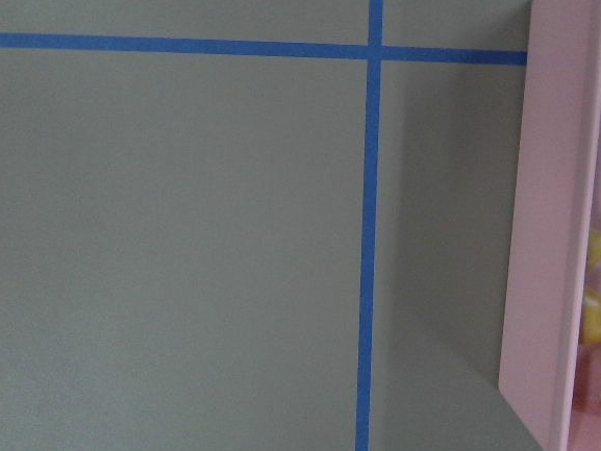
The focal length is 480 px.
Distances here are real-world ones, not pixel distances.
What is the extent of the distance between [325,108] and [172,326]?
202 mm

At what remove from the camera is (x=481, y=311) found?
37.5 centimetres

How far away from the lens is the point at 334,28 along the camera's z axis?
352mm

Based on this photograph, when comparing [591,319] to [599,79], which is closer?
[599,79]

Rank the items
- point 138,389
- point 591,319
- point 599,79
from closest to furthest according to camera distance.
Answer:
point 599,79, point 591,319, point 138,389

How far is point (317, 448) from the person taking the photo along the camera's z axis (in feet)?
1.257

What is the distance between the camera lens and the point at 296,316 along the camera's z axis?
1.223ft

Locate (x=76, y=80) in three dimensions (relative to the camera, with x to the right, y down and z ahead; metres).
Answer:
(-0.163, -0.105, 0.353)

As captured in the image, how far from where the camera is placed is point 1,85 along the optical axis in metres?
0.352

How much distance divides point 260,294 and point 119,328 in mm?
111

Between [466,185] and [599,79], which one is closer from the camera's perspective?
[599,79]

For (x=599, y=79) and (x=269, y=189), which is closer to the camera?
(x=599, y=79)

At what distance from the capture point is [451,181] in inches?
14.35

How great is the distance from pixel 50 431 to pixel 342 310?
0.805 feet

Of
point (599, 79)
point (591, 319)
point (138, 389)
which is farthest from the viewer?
point (138, 389)

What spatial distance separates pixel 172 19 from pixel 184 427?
30.8 cm

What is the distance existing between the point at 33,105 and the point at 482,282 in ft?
1.183

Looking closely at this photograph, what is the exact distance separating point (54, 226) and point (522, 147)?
1.156 ft

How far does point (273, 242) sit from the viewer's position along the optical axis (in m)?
0.367

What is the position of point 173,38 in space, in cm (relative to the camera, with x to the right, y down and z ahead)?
(-9.2, -13.6, 35.1)

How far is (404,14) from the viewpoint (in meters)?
0.352

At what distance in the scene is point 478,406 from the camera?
38.2 cm

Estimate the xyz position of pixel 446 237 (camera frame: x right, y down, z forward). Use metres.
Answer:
(0.112, 0.010, 0.369)
